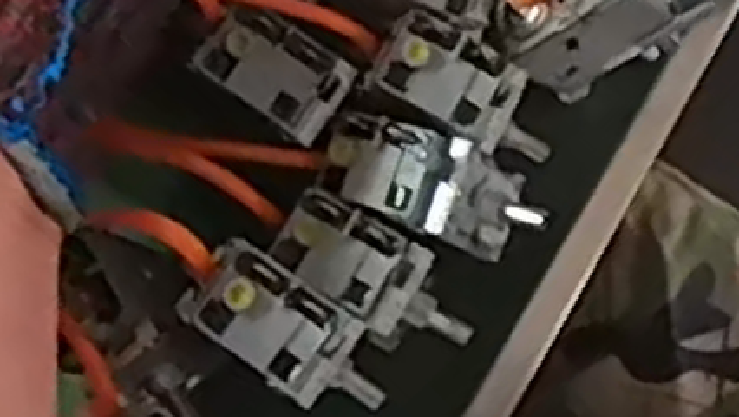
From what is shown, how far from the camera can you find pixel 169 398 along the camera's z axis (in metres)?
0.337

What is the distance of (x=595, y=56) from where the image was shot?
0.350 m

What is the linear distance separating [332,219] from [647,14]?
9.7 centimetres

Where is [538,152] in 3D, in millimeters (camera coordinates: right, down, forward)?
(47, -16, 360)

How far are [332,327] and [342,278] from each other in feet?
0.052

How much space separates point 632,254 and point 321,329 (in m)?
0.184

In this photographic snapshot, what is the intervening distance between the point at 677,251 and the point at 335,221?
0.576 ft

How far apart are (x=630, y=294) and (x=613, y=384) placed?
0.036m

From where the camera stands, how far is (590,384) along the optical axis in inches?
17.28

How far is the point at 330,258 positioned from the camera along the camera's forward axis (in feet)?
1.069

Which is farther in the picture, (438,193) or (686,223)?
(686,223)

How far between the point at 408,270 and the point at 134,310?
0.228 feet

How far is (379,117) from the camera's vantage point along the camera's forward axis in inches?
12.97

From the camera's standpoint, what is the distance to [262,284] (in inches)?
12.17

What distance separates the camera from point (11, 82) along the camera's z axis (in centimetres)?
27.2

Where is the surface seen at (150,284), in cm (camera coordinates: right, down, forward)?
(-5.5, 1.9, 33.2)

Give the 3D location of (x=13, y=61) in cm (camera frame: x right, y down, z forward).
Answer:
(-7.4, -3.1, 27.3)

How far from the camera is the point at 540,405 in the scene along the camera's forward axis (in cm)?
45.3

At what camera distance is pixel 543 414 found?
0.452 metres
